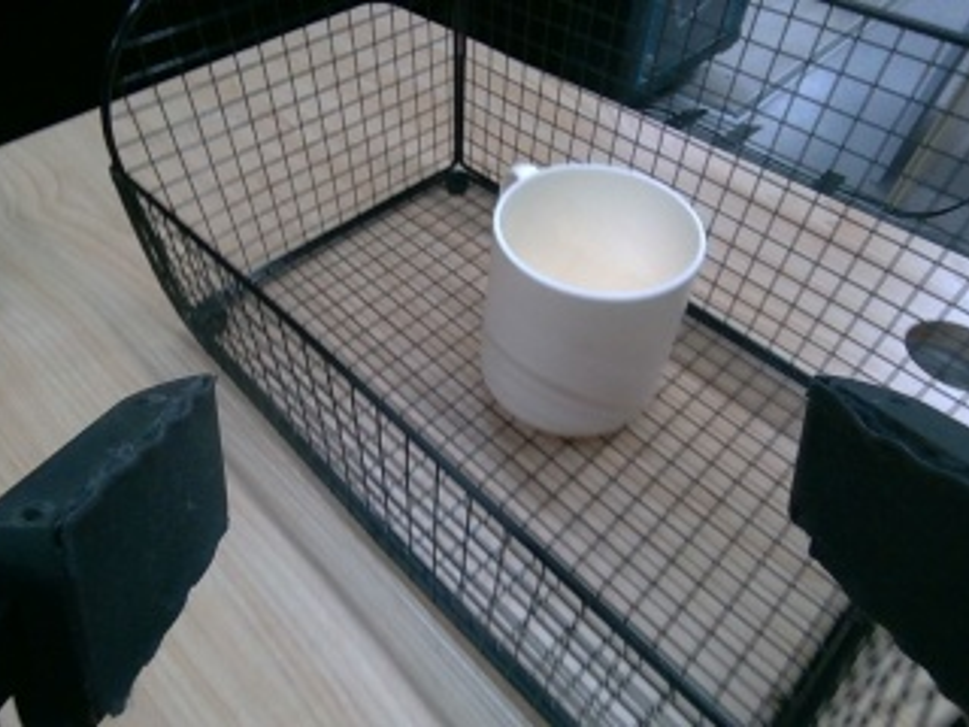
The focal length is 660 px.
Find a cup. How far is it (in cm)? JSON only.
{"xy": [591, 295], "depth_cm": 22.6}
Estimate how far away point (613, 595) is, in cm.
25.6
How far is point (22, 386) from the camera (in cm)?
32.6
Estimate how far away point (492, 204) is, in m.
0.416
